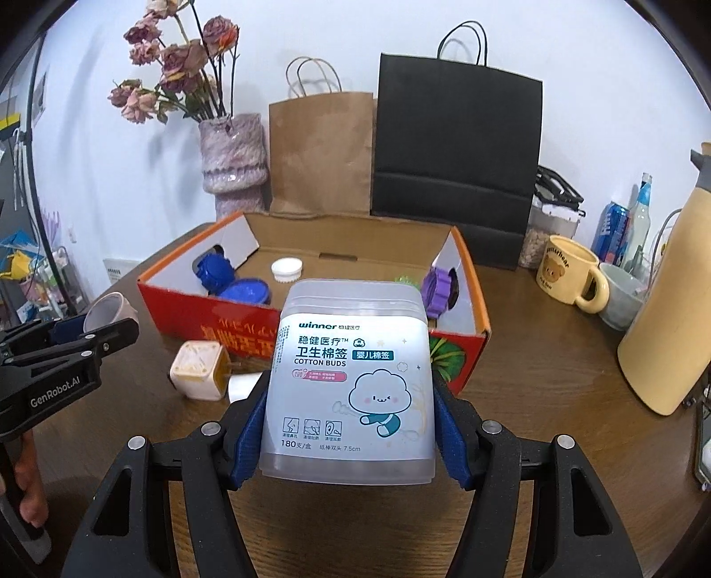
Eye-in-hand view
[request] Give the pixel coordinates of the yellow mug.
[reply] (569, 276)
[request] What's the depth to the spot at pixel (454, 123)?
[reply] 30.7 centimeters
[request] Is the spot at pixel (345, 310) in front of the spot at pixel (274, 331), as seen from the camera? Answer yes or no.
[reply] yes
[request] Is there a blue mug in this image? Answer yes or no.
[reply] no
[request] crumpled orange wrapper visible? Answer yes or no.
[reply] no
